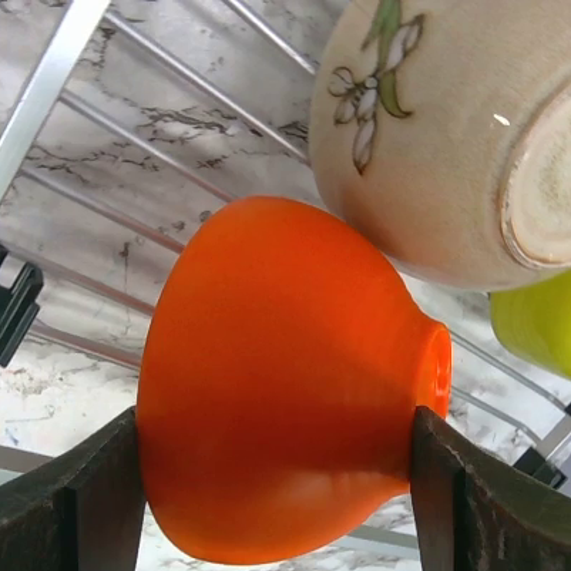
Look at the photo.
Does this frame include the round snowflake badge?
No
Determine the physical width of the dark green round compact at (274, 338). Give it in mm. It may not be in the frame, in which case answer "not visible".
not visible
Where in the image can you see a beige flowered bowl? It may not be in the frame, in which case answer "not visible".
(460, 143)
